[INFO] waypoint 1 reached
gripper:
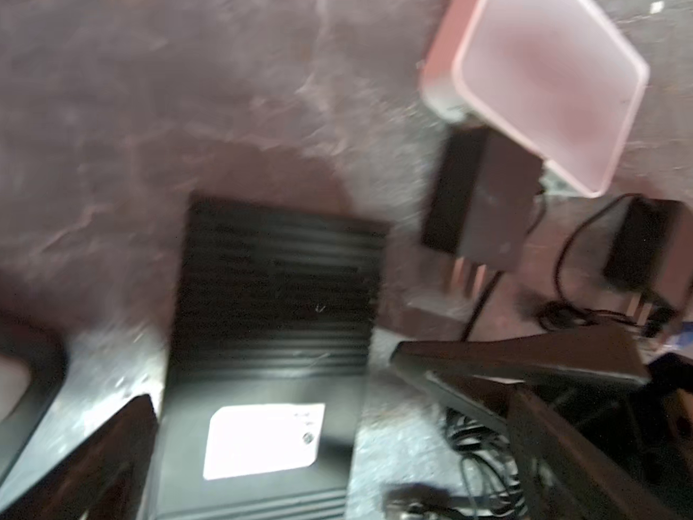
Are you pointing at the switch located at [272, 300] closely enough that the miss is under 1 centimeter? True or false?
false
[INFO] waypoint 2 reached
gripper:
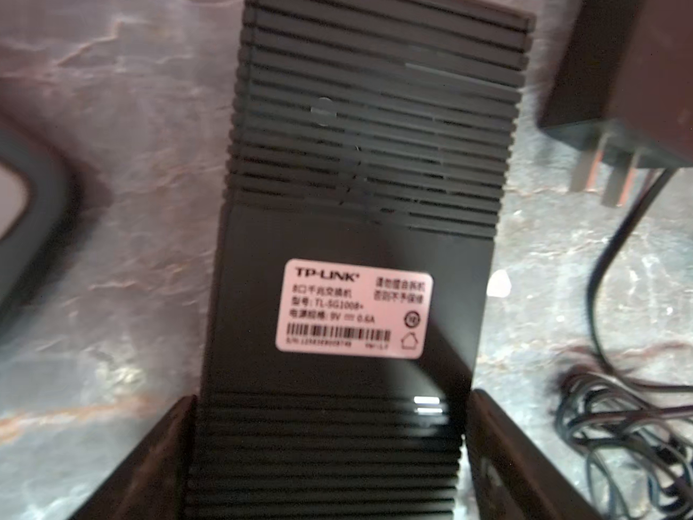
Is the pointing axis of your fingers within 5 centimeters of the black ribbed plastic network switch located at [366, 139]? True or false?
false
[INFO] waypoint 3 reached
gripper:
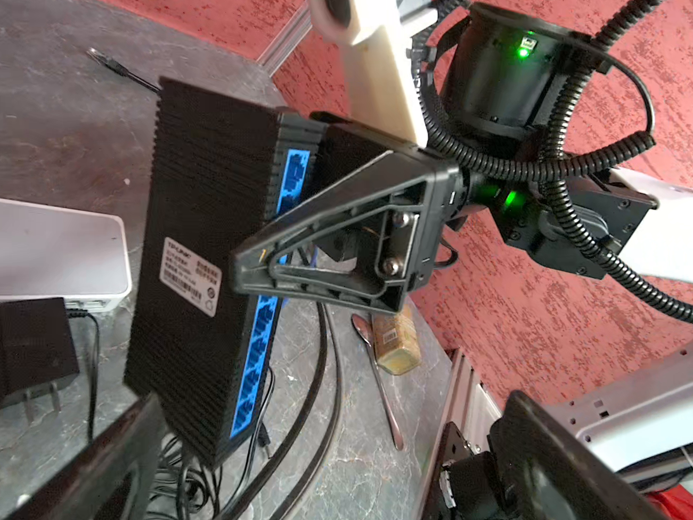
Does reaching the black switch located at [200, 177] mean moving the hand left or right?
left
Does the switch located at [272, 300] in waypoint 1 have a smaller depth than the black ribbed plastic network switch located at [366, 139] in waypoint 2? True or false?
false
